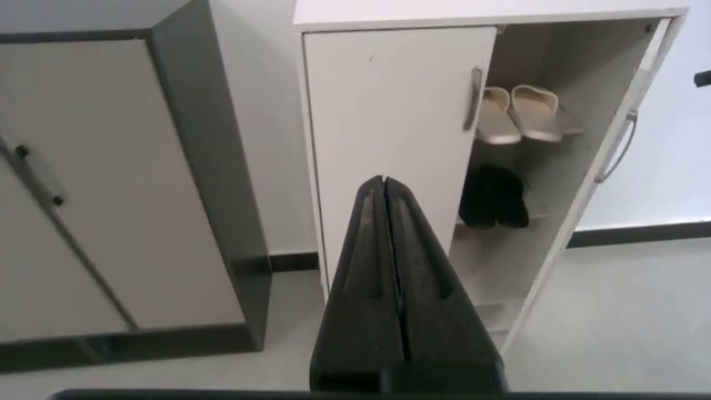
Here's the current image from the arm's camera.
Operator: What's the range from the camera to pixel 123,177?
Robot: The camera is 498 millimeters from pixel 123,177.
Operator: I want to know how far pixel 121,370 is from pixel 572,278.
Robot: roughly 1116 millimeters
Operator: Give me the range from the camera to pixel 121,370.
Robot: About 786 millimeters.
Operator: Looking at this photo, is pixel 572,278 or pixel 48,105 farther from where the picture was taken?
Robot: That would be pixel 572,278.
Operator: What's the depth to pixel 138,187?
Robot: Roughly 511 millimeters from the viewpoint.
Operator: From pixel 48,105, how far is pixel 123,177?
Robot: Just about 117 millimeters.
